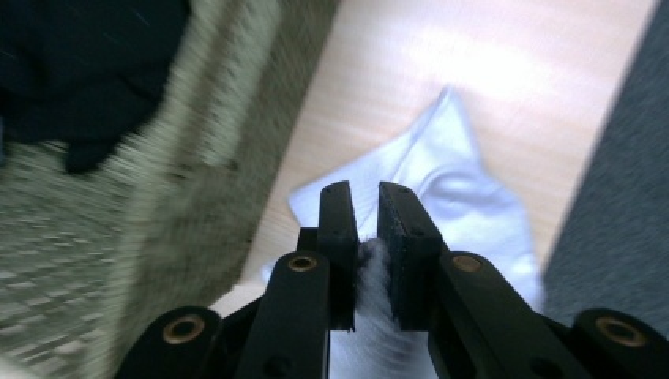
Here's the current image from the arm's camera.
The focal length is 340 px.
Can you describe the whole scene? The view looks down past a black two-fingered gripper at a crumpled white cloth lying on a pale wood surface. A woven basket holding dark fabric is on the left, and a dark grey surface runs along the right. The basket looks blurry.
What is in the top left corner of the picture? It is a piece of dark fabric inside the woven basket.
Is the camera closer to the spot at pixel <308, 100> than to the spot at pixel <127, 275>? Nope
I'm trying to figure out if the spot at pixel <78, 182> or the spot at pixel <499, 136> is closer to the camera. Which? The spot at pixel <499, 136>, I think.
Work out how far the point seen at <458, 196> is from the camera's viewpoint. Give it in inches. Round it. It's about 8 inches away.
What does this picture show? A black robot gripper is over a white piece of fabric on a light wooden surface, next to a woven basket with dark cloth in it.
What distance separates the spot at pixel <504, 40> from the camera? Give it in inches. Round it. It's about 8 inches away.
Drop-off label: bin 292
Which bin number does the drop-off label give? Bin 292
